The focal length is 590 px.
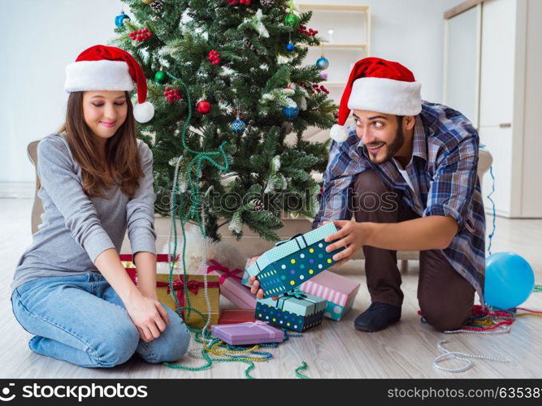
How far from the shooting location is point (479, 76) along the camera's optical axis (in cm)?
520

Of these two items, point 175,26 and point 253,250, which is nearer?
point 175,26

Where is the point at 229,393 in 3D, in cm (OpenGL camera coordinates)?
(-9, -42, -130)

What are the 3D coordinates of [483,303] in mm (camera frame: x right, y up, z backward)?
(657, -311, -1823)

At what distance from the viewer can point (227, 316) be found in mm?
1902

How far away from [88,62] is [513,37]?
3914 millimetres

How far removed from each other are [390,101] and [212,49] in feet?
2.49

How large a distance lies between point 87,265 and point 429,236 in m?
0.90

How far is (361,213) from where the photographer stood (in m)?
1.86

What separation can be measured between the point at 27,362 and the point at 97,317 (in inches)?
9.8

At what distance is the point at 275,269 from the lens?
5.04 ft

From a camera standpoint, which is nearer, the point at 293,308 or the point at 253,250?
the point at 293,308

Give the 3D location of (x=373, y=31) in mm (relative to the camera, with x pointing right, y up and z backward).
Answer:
(1024, 1719, -5895)

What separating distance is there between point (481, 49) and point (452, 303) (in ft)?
13.2

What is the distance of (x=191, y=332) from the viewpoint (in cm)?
176

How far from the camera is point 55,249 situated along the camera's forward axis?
5.14 ft

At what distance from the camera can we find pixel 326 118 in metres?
2.21

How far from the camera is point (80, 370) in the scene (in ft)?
4.70

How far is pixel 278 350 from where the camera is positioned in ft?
5.28

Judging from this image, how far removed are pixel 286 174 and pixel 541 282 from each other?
1.27 metres

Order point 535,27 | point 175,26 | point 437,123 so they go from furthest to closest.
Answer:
point 535,27
point 175,26
point 437,123

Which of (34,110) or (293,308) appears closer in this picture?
(293,308)

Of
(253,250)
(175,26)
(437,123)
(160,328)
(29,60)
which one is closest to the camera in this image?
(160,328)
